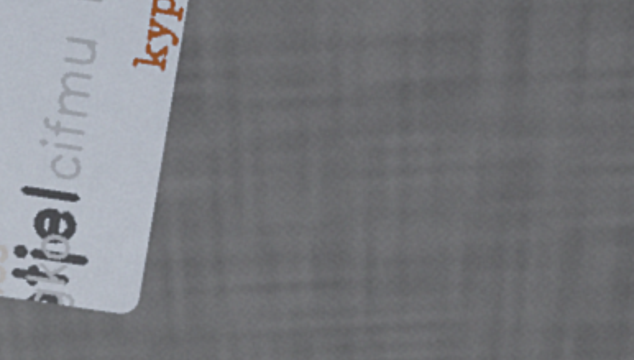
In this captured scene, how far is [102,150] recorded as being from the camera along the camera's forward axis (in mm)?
184

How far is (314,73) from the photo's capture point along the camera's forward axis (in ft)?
0.60

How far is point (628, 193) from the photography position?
19.7 cm

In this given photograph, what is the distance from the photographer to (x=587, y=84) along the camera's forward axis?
189 millimetres

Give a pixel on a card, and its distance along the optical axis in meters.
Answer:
[12,51], 0.176 meters

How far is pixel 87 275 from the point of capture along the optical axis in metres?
0.19

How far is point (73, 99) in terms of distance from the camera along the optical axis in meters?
0.18
